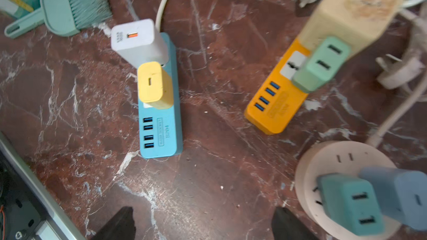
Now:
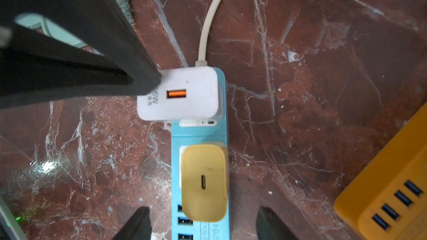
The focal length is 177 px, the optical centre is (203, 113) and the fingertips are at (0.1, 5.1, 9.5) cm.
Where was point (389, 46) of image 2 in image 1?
[269, 15]
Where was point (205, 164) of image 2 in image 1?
[150, 71]
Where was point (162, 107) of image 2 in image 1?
[124, 42]
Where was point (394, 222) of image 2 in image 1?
[266, 105]
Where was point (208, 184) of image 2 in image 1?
[152, 82]
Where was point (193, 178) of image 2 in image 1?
[144, 80]
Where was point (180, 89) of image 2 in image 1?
[134, 33]
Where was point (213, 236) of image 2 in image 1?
[165, 133]
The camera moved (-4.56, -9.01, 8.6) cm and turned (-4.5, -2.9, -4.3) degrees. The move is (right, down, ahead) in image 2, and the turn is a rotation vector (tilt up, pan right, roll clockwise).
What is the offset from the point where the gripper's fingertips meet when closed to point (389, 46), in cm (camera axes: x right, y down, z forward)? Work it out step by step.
In image 1: (269, 15)
Lens distortion: small
Corrected for the turn = (269, 15) rotated by (4.5, 2.9, 4.3) degrees = (291, 0)
Parallax in x = 291 - 389 = -98 px
Pixels from centre = 291 - 203 = 88 px
Depth = (focal length * move right - pixels from centre * move ahead) / parallax = (177 * (-4.56) - 88 * 8.6) / (-98) = (-807.12 - 756.8) / (-98) = -1563.92 / (-98) = 16.0 cm
Right of the camera ~ 16.8 cm
Down from the camera ~ -5.6 cm
Offset = (right, down, depth) - fingertips = (16.8, -5.6, 16.0) - (0.1, 5.1, 9.5) = (16.7, -10.7, 6.5) cm
Between the fingers? no
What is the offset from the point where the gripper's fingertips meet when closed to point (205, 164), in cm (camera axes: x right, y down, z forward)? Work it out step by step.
In image 1: (150, 71)
Lens distortion: small, but non-square pixels can throw off triangulation
Depth ~ 10.8 cm
Right of the camera ~ 0.1 cm
Down from the camera ~ 2.9 cm
Offset = (right, down, depth) - fingertips = (0.1, 2.9, 10.8) - (0.1, 5.1, 9.5) = (0.0, -2.2, 1.3) cm
Between the fingers? no
